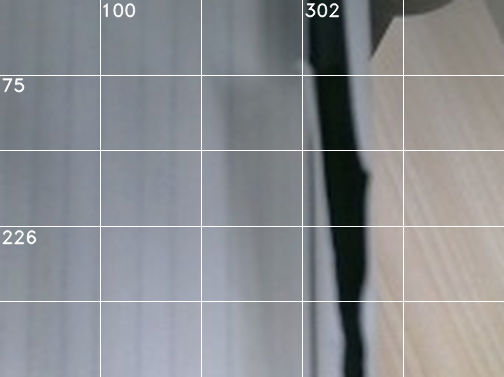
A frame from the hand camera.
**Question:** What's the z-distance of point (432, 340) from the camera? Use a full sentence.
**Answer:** Looking through the camera, point (432, 340) is about 25 cm away.

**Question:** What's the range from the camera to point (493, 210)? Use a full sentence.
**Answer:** Point (493, 210) lies at roughly 26 cm from the camera.

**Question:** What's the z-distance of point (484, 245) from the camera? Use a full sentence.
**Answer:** The distance between the lens and point (484, 245) is 26 cm.

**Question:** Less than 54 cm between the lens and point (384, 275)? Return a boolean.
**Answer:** True

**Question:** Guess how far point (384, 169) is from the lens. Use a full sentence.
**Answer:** The distance from the camera to point (384, 169) comes out to 25 cm.

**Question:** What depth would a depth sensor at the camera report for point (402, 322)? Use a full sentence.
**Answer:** Relative to the camera, point (402, 322) sits at a depth of 25 cm.

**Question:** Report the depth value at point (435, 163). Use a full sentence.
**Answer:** From where the picture was taken, point (435, 163) is about 25 cm away.

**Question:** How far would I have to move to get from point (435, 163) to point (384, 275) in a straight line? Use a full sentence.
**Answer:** Point (435, 163) and point (384, 275) sit about 5 cm from each other.

